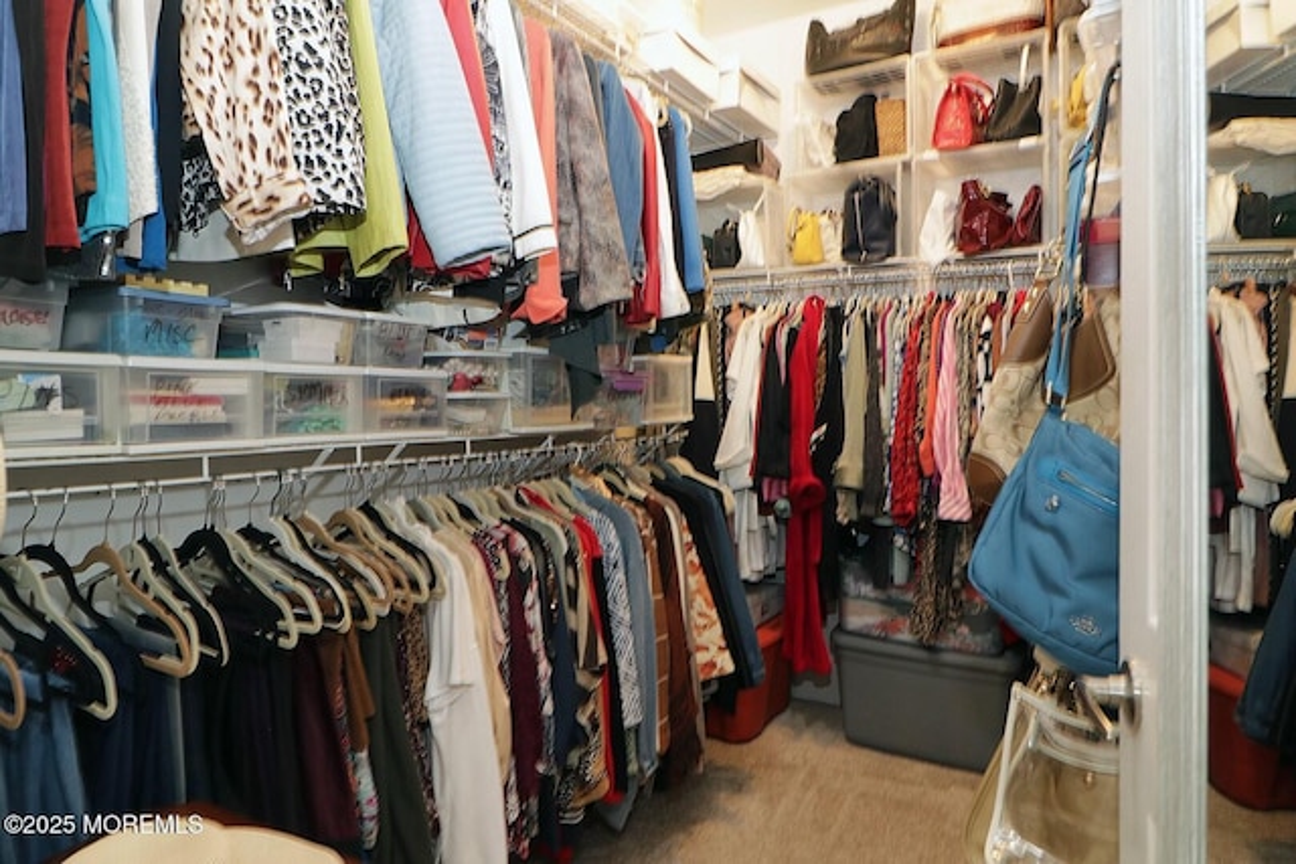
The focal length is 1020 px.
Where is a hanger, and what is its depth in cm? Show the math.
Location: (138, 599)
Endpoints: (96, 545), (185, 674)
Size in the image = sqrt((185 - 96)**2 + (674 - 545)**2) = 157 px
Real size ~ 23.8 cm
Depth = focal length * real size / size in the image = 1020 * 23.8 / 157 = 154.6 cm
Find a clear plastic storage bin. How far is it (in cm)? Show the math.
Location: (142, 322)
Endpoints: (65, 320), (219, 326)
Size in the image = sqrt((219 - 65)**2 + (326 - 320)**2) = 154 px
Real size ~ 24.4 cm
Depth = focal length * real size / size in the image = 1020 * 24.4 / 154 = 161.6 cm
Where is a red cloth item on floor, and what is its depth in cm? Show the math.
Location: (804, 508)
Endpoints: (804, 670), (808, 298)
Size in the image = sqrt((808 - 804)**2 + (670 - 298)**2) = 372 px
Real size ~ 111.6 cm
Depth = focal length * real size / size in the image = 1020 * 111.6 / 372 = 306.0 cm
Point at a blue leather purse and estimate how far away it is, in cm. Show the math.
Location: (1062, 498)
Endpoints: (1054, 656), (1114, 69)
Size in the image = sqrt((1114 - 1054)**2 + (656 - 69)**2) = 590 px
Real size ~ 75.2 cm
Depth = focal length * real size / size in the image = 1020 * 75.2 / 590 = 130.0 cm
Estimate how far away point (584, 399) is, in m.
2.475
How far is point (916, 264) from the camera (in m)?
3.118
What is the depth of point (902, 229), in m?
3.165
